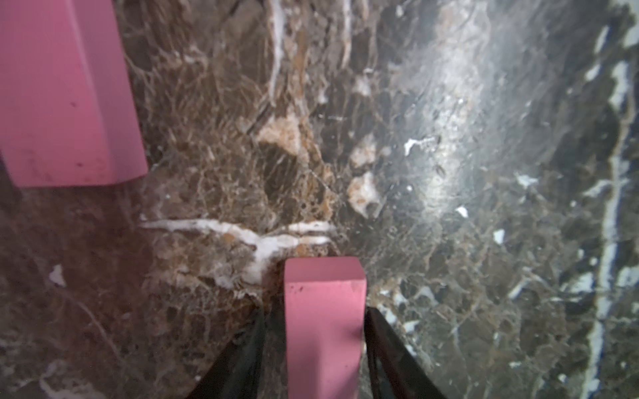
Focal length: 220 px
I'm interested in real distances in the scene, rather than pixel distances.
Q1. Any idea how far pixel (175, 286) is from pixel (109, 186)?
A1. Approximately 4.3 centimetres.

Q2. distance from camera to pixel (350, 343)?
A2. Approximately 8.3 centimetres.

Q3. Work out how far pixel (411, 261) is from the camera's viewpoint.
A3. Approximately 9.3 centimetres.

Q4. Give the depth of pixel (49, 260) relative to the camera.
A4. Approximately 8.5 centimetres.

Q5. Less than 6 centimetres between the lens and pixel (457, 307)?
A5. No.

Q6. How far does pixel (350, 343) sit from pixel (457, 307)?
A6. Approximately 5.4 centimetres.

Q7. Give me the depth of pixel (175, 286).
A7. Approximately 9.1 centimetres.

